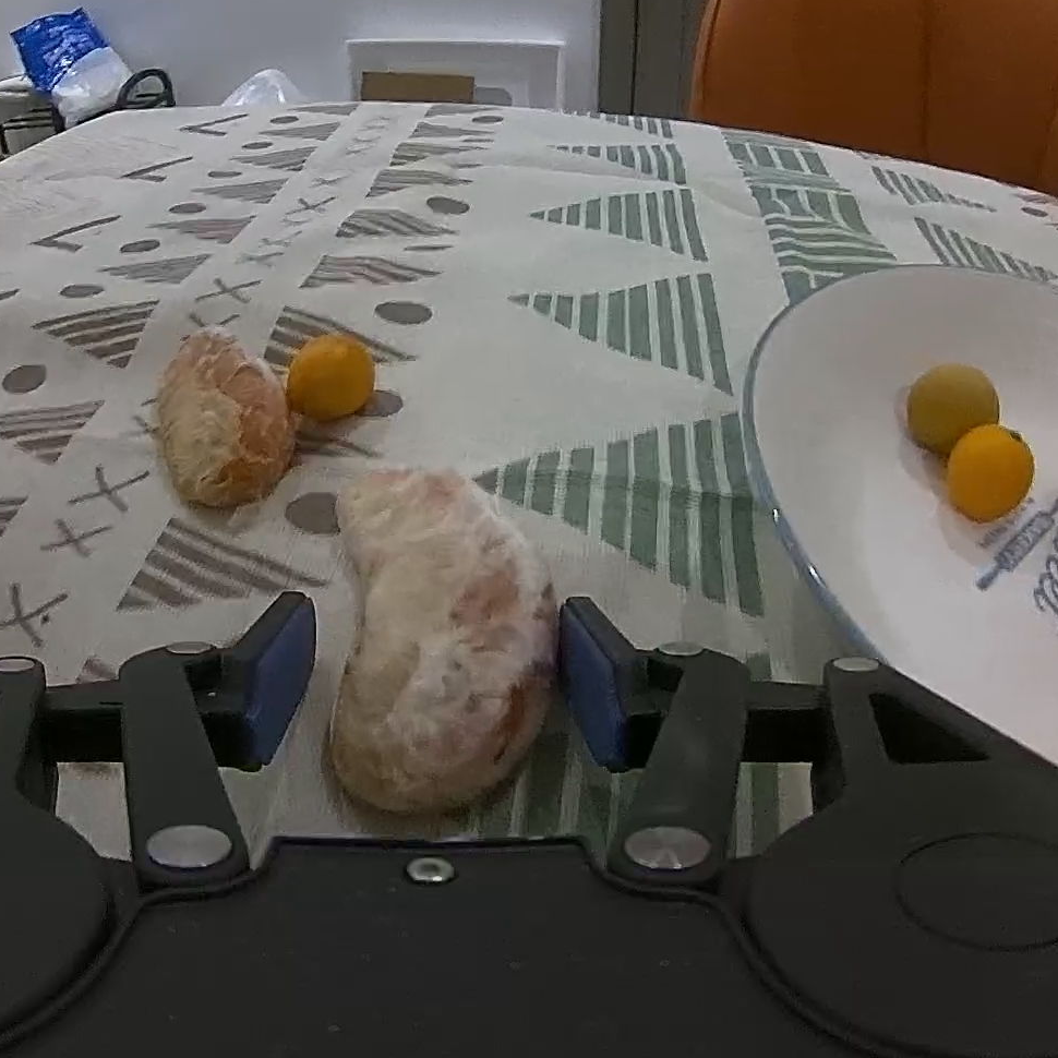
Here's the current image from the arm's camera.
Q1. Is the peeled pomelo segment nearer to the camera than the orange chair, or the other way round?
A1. The peeled pomelo segment.

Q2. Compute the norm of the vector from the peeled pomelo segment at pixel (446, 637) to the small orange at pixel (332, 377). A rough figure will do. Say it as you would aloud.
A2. One hundred fourteen millimetres.

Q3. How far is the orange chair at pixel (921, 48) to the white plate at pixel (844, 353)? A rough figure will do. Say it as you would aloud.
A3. Six hundred seven millimetres.

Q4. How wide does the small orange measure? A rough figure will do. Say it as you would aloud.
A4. Twenty-six millimetres.

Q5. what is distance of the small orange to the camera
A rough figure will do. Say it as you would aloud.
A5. Two hundred twenty-seven millimetres.

